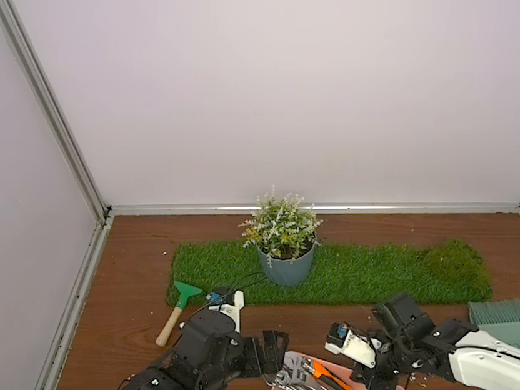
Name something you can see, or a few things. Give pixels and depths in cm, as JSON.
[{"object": "potted plant in grey pot", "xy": [283, 227], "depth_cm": 94.7}]
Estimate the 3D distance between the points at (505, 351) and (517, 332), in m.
0.47
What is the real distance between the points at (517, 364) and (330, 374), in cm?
38.7
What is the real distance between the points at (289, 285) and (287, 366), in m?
0.25
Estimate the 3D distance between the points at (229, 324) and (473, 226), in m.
0.83
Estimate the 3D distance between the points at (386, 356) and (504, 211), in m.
0.71
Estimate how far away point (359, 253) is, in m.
1.12
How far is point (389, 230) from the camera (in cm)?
117.9
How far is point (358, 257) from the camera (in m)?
1.11
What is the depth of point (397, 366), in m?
0.73
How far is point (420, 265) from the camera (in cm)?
108.2
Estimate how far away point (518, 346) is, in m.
0.95
